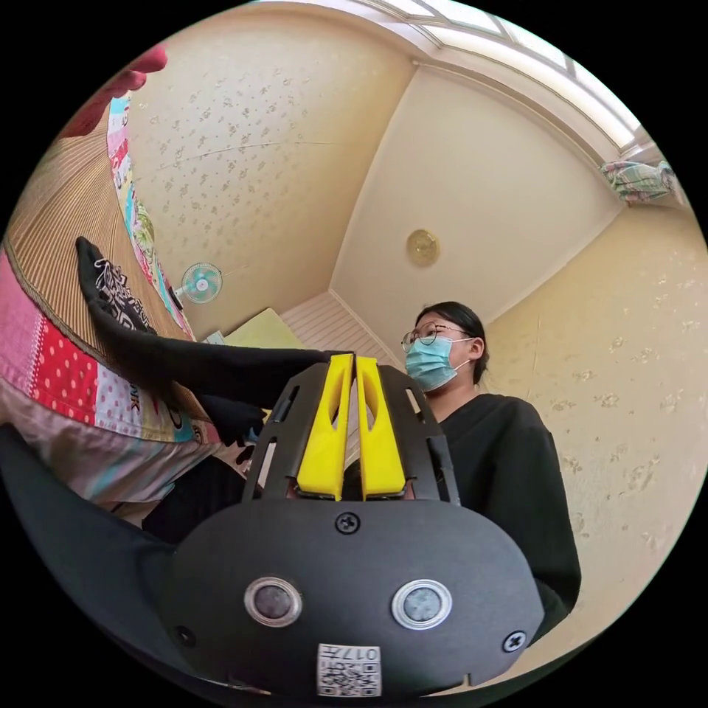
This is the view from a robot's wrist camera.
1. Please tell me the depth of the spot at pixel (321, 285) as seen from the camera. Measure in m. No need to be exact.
4.06
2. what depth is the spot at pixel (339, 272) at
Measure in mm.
3881
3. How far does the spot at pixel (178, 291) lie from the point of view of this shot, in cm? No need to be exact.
161
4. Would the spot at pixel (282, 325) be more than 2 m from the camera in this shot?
yep
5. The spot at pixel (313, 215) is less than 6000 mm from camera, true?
yep
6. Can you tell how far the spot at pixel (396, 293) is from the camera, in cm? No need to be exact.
331
